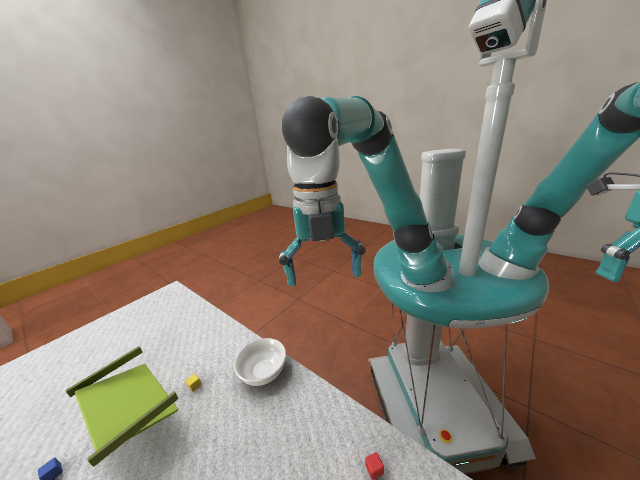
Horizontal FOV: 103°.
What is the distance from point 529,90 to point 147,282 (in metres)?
3.986

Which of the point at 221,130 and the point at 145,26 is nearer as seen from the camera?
the point at 145,26

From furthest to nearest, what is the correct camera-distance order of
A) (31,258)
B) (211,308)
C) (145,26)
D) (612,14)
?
(145,26) → (31,258) → (612,14) → (211,308)

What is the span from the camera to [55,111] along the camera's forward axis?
2518 mm

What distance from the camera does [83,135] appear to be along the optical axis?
2.705 metres

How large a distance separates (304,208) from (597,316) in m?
2.398

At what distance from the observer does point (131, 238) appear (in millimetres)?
3229

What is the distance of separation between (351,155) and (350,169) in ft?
0.615

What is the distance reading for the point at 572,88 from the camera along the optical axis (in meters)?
1.982

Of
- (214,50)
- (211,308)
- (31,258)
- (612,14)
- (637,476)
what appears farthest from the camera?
(214,50)

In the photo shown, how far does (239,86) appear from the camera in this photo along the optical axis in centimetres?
393.5

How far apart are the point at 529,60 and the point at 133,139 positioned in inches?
160.17

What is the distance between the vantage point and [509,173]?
2430mm

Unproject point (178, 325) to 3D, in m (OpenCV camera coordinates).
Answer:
(-0.442, 0.267, 0.793)

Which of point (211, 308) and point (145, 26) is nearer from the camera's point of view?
point (211, 308)

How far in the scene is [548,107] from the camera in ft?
6.896

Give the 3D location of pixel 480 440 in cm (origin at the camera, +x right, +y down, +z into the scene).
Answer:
(60.3, 75.3, 95.4)

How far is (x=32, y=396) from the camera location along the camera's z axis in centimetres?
61.1

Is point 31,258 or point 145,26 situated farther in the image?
point 145,26

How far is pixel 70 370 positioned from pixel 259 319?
4.457 ft

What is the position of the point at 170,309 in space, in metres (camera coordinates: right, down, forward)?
(-0.512, 0.238, 0.870)

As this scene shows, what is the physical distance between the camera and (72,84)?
2.570 metres

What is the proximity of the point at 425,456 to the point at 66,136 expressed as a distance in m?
3.815
